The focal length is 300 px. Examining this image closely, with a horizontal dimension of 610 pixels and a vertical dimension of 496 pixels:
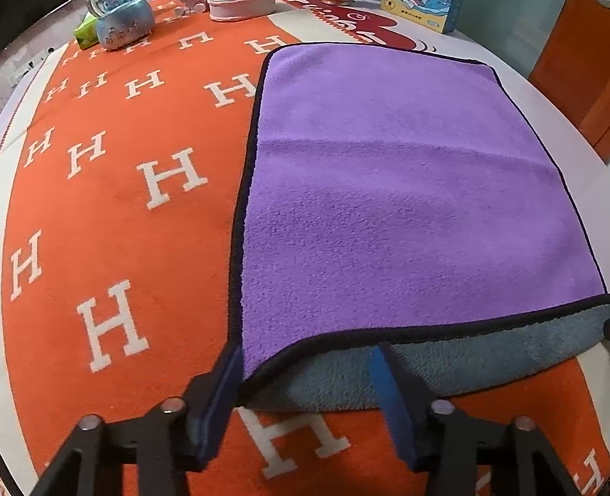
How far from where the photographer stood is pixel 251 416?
0.407ft

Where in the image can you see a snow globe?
(118, 13)

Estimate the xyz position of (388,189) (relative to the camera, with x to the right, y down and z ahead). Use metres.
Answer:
(0.052, -0.038, 0.179)

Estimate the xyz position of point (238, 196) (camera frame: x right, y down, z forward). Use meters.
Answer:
(-0.040, -0.031, 0.174)

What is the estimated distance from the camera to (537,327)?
12.6 centimetres

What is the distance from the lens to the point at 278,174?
181mm

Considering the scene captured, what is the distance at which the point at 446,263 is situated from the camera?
0.511 ft

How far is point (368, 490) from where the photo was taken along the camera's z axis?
106mm

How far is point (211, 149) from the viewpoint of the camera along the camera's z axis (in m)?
0.200

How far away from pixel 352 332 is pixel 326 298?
2.3 centimetres

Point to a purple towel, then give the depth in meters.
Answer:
(392, 180), 0.182 meters

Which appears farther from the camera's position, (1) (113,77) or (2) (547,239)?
(1) (113,77)

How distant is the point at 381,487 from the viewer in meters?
0.107

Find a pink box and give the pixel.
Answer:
[240, 0]

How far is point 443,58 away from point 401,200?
0.866ft

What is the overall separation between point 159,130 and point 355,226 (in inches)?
7.15

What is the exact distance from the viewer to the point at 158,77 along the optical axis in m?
0.260

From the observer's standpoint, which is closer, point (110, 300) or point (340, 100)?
point (110, 300)

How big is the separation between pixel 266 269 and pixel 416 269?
0.081 m
